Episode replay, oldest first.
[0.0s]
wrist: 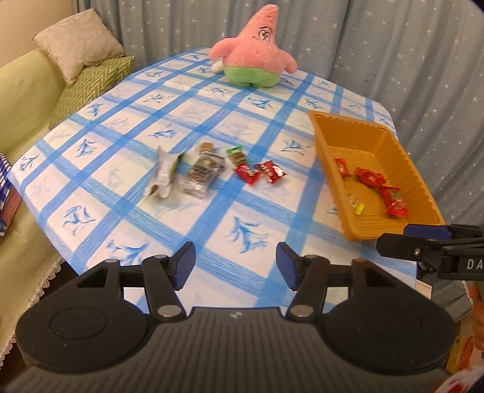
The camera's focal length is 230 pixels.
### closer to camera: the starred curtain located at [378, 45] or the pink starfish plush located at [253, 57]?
the pink starfish plush

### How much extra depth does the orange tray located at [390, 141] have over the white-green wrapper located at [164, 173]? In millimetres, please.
74 millimetres

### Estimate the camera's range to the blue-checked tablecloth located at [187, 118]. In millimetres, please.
461 millimetres

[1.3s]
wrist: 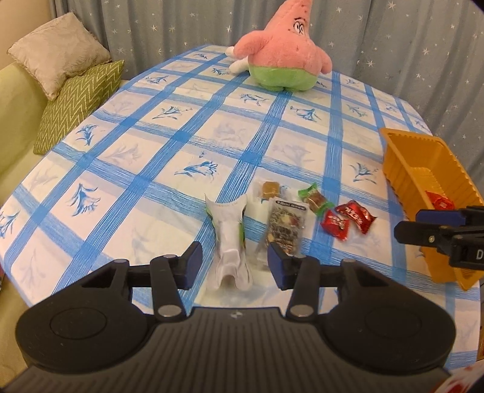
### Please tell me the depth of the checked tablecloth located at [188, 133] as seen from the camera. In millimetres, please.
350 millimetres

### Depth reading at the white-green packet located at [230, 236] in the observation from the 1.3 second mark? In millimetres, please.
219 millimetres

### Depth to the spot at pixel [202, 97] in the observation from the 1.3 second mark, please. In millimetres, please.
425 millimetres

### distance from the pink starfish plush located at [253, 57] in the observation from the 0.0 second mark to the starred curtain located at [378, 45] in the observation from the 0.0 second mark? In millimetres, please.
538 millimetres

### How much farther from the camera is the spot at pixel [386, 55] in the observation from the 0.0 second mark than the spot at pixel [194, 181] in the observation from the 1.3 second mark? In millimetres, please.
289 millimetres

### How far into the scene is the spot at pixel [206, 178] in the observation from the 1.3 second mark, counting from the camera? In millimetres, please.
293 millimetres

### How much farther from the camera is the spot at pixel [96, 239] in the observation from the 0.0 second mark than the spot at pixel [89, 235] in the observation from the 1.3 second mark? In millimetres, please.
40 millimetres

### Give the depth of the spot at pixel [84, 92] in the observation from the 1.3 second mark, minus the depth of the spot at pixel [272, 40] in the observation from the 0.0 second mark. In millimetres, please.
161 millimetres

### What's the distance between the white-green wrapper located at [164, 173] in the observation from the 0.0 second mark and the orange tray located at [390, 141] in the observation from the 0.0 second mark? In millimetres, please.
455 millimetres

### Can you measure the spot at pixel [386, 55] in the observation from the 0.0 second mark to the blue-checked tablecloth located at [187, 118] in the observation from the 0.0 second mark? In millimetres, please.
748 millimetres

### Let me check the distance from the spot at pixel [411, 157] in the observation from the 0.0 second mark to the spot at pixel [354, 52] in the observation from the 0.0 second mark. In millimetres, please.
540 millimetres

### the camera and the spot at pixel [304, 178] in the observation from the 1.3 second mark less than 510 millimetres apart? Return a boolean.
true

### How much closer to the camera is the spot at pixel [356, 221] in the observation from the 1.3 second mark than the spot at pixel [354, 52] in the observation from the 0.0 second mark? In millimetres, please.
412 millimetres

